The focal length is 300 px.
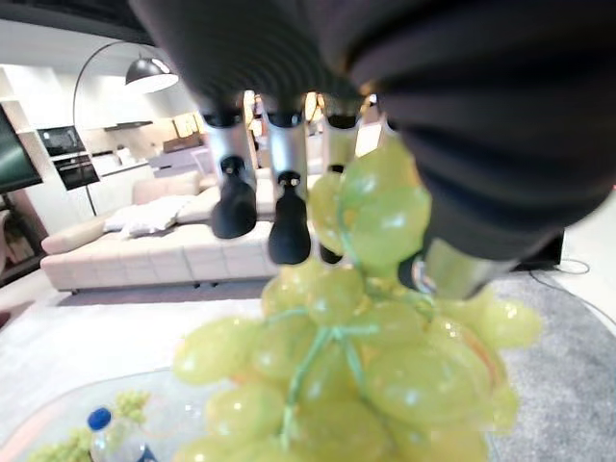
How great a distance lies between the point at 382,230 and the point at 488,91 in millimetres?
65

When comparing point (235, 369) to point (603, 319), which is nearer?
point (235, 369)

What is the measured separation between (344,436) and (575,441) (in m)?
1.127

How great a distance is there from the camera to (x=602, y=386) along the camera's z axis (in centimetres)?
94.5

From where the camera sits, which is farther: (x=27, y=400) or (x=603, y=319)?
(x=27, y=400)

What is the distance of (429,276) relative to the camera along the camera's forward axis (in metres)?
0.096

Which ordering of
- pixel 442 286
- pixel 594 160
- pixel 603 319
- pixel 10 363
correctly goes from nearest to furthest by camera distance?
pixel 594 160 < pixel 442 286 < pixel 603 319 < pixel 10 363

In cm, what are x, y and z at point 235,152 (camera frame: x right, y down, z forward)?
(-3.0, -3.6, 11.3)

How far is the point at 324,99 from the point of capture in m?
0.103

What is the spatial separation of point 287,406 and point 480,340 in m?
0.081

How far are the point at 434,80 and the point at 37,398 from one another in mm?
2066

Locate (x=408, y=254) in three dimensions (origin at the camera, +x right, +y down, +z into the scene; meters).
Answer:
(0.035, 0.003, 0.109)

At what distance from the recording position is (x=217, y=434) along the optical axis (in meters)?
0.104

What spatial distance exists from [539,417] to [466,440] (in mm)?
1116

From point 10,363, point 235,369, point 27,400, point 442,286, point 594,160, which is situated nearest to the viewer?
point 594,160

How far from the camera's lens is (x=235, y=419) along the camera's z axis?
10.5cm

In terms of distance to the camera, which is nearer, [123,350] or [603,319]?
[603,319]

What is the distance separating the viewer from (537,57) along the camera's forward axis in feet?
0.139

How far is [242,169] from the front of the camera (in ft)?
0.388

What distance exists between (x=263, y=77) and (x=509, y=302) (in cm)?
14.3

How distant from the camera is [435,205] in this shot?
0.233 feet

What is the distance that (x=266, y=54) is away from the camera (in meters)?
0.066

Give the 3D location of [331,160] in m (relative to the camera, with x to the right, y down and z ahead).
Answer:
(0.008, -0.039, 0.134)
